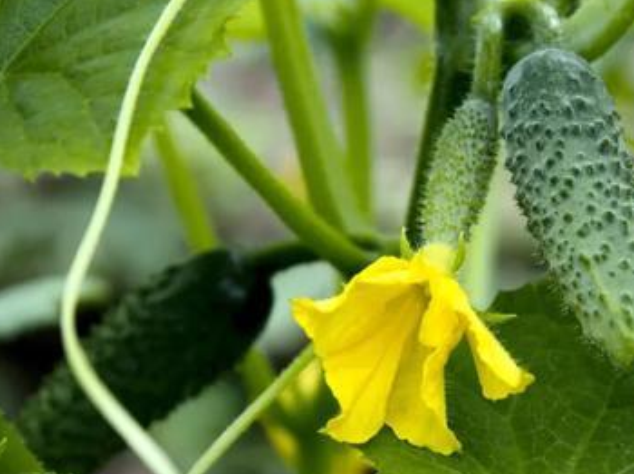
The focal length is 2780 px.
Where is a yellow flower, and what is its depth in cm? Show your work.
Location: (403, 350)
Edges: (297, 299), (500, 398)
Span in pixels = √((500 - 297)² + (398 - 299)²) = 226 px
Physical span ≈ 4.9 cm
Distance = focal length × physical span / span in pixels = 2780 × 4.9 / 226 = 60.3 cm
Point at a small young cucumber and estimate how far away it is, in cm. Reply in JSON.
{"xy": [587, 205], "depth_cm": 59.9}
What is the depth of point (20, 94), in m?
0.603
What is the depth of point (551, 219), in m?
0.604
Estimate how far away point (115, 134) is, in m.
0.580
